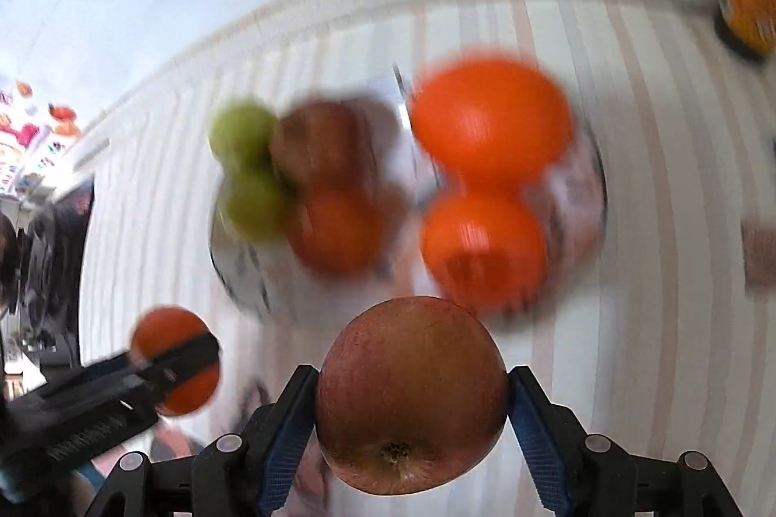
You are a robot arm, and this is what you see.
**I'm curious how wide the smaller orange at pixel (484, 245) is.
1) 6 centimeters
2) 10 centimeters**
1

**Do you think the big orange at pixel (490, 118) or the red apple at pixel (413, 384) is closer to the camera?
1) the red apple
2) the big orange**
1

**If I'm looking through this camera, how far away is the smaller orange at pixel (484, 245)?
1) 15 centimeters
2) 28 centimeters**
1

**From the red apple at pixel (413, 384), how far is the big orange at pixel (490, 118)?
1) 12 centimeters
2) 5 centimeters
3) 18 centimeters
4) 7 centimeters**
1

